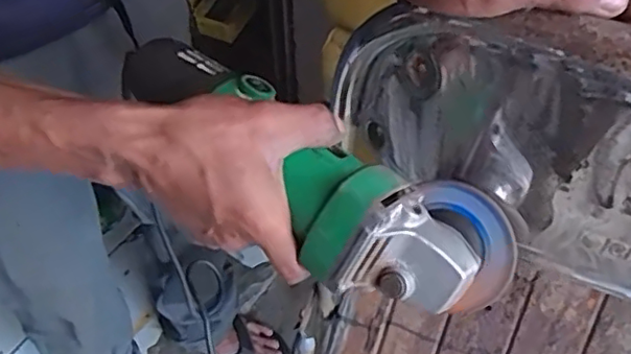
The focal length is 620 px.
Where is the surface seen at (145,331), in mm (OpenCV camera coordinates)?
(-322, 293, 1164)

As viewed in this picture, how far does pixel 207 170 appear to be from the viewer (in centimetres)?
33.3

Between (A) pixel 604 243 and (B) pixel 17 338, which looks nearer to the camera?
(A) pixel 604 243

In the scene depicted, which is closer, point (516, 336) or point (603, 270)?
point (603, 270)

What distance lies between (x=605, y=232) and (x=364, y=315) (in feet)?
1.24

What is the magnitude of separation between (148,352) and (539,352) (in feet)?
2.41

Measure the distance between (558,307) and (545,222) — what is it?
319 millimetres

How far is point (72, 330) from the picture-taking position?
783mm

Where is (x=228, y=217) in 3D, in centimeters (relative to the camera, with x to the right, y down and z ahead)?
(-4.9, 2.3, 34.7)

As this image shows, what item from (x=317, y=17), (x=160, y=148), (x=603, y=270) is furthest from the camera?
(x=317, y=17)

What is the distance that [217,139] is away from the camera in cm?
33.4

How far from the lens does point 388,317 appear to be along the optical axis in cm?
69.2

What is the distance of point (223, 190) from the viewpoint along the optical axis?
33.6 cm

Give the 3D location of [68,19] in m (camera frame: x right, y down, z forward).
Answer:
(-0.241, -0.154, 0.601)

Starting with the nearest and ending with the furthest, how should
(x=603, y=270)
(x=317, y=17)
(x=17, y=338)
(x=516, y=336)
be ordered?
1. (x=603, y=270)
2. (x=516, y=336)
3. (x=317, y=17)
4. (x=17, y=338)

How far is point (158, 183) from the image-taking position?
1.127 ft

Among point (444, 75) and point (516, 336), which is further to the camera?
point (516, 336)

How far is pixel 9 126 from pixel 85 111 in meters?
0.04

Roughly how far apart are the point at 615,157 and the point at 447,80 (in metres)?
0.10

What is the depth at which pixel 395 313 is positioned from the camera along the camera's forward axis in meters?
0.69

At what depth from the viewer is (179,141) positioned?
33.1cm

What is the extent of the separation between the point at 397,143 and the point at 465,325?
0.33 meters

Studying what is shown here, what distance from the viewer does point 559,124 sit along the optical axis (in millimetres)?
333
